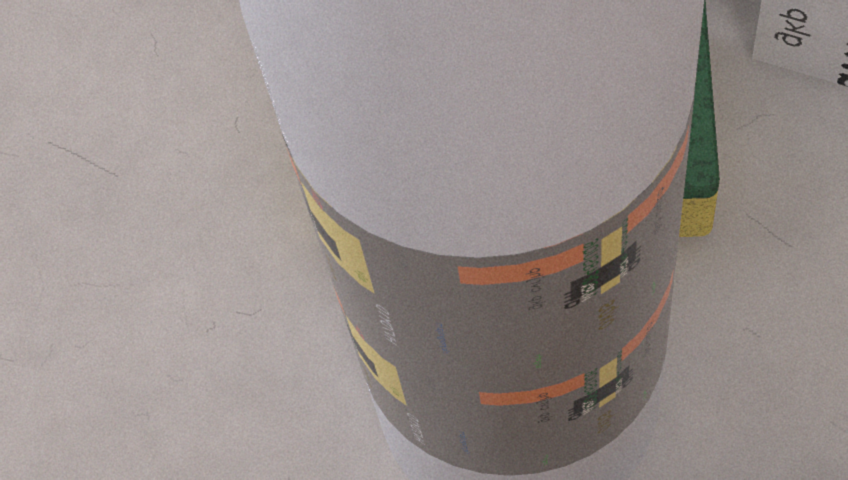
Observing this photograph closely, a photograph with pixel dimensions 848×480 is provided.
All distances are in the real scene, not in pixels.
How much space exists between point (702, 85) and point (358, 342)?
13.9 centimetres

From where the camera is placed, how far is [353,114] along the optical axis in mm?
223

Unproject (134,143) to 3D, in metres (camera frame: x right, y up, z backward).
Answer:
(-0.088, 0.029, -0.452)

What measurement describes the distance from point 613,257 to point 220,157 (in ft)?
0.673

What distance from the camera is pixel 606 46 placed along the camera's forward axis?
8.52 inches

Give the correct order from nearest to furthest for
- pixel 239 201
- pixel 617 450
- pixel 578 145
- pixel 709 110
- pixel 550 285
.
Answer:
1. pixel 578 145
2. pixel 550 285
3. pixel 617 450
4. pixel 709 110
5. pixel 239 201

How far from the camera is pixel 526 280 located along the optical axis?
10.27 inches

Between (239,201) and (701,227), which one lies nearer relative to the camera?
(701,227)

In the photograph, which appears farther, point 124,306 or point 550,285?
point 124,306

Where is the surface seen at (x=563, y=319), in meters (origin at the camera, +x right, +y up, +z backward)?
(0.026, -0.015, -0.278)

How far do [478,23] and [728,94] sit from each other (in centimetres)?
24.6

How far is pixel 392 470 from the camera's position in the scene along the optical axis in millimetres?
394

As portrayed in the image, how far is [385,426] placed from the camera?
1.220 ft

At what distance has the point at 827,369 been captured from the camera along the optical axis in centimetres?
39.6

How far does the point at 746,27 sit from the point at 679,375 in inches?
4.59

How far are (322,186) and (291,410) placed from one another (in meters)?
0.161

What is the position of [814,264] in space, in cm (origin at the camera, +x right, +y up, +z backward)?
(10.8, -0.7, -41.1)

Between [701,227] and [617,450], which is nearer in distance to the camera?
[617,450]

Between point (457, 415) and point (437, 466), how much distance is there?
42 mm

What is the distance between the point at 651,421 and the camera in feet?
1.232

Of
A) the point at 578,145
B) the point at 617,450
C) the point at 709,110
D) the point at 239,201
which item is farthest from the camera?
the point at 239,201

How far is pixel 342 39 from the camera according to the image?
21.6 centimetres

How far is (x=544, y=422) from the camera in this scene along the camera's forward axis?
0.321m
